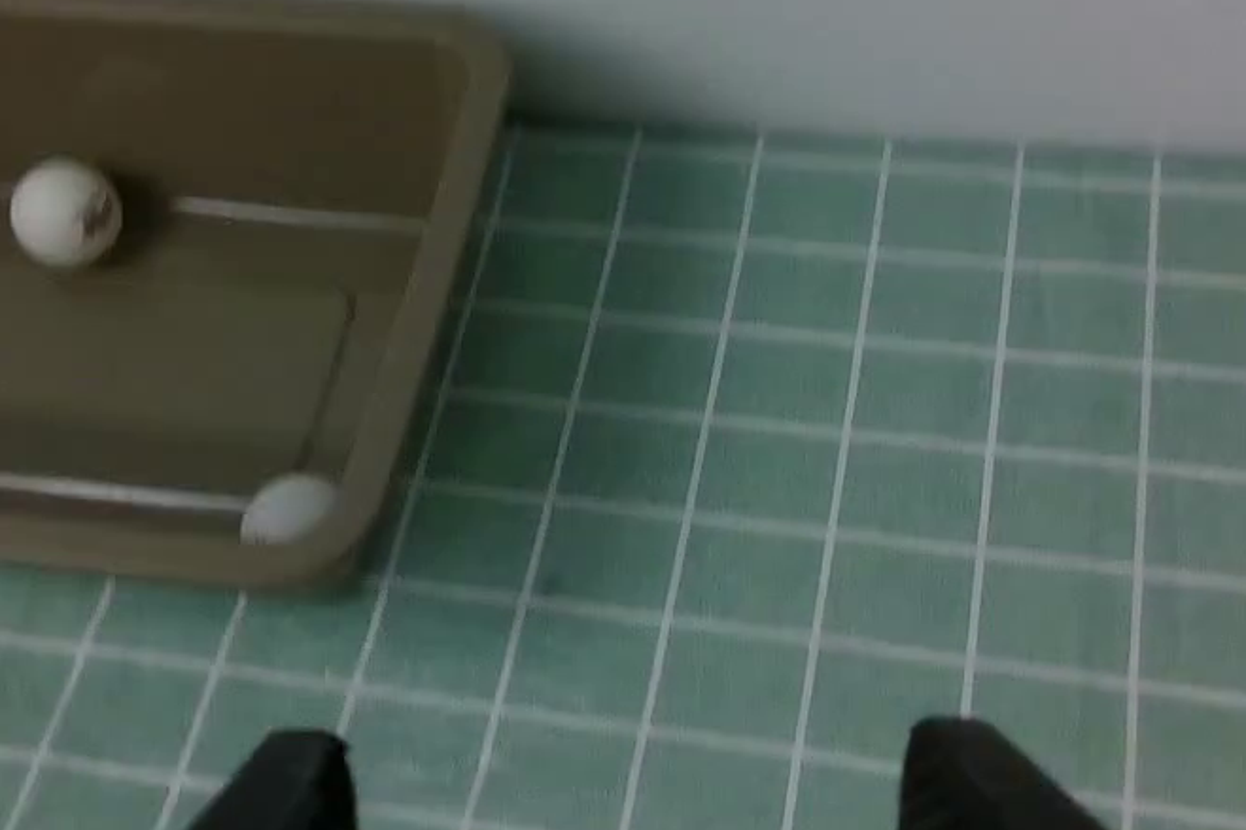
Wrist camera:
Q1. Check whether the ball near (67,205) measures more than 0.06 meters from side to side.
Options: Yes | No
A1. No

